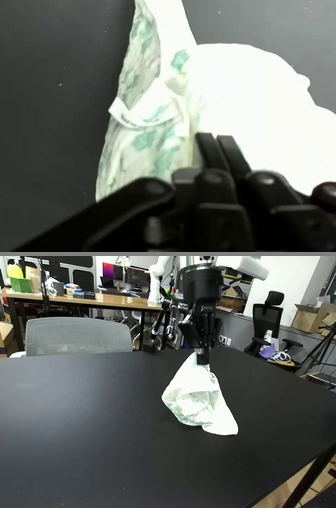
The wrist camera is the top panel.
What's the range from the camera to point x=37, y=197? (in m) 0.317m.
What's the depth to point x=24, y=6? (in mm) 302mm.
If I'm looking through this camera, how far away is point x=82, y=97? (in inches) 12.3in.
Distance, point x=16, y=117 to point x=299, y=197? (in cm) 24.0cm.
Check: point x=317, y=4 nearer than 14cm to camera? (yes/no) No.
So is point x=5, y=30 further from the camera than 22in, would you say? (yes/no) No.
